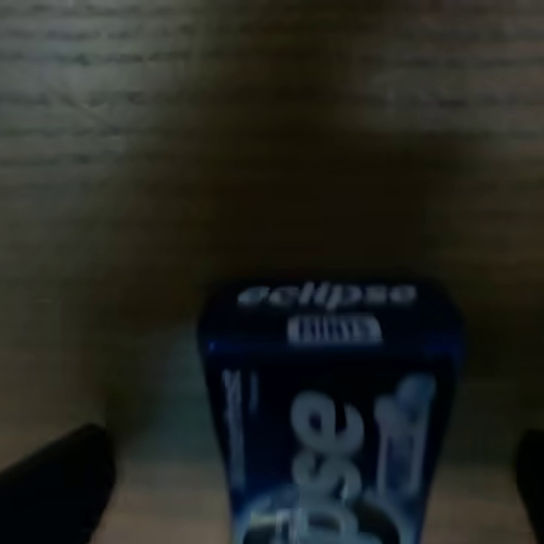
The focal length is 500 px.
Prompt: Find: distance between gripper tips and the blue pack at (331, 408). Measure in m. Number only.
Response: 0.034

